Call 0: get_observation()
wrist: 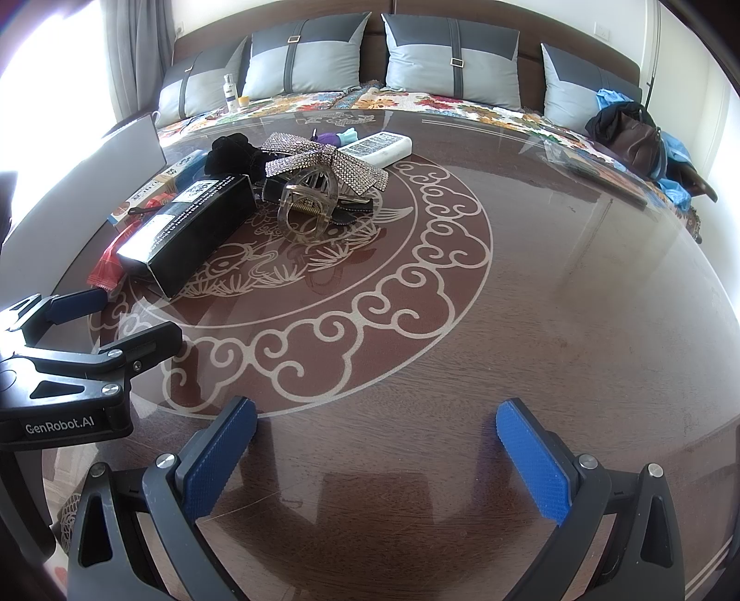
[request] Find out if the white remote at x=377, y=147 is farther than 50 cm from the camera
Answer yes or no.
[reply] No
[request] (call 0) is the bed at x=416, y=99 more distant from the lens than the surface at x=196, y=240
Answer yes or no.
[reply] Yes
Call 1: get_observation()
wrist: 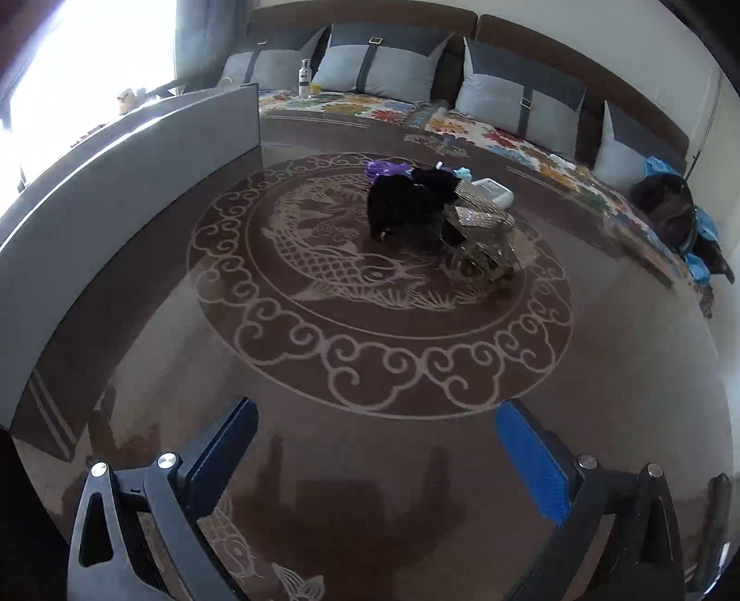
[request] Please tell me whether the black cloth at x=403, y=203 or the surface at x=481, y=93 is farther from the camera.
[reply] The surface at x=481, y=93
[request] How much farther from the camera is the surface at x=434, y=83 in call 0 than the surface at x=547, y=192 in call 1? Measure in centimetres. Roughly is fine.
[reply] 43 cm
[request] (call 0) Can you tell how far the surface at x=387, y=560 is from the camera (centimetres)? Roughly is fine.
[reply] 8 cm
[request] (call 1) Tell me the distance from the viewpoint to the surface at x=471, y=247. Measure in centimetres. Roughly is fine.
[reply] 19 cm
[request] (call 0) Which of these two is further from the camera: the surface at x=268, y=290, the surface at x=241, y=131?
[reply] The surface at x=241, y=131
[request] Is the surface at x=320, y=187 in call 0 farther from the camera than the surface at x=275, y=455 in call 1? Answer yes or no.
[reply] Yes
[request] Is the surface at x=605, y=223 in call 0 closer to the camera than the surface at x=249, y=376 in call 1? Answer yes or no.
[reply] No
